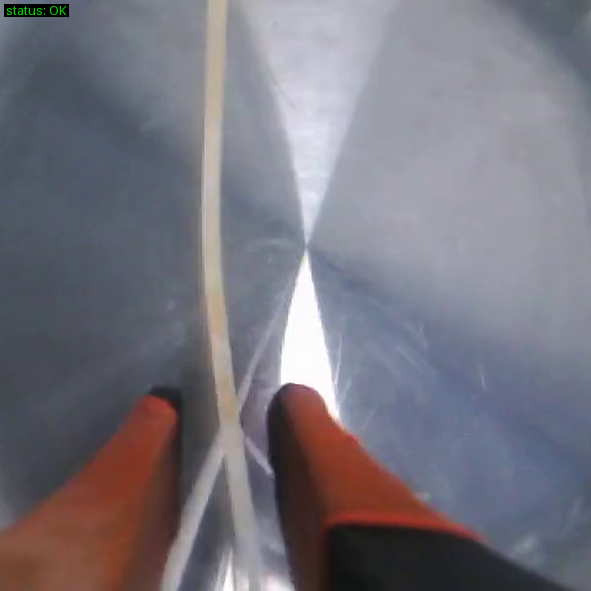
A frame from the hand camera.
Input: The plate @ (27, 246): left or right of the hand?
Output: left
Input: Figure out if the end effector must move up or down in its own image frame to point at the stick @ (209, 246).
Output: up
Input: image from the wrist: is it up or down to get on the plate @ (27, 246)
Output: up
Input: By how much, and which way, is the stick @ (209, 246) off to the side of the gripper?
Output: left by 0.2 in
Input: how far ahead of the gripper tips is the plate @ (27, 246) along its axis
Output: ~2.8 in
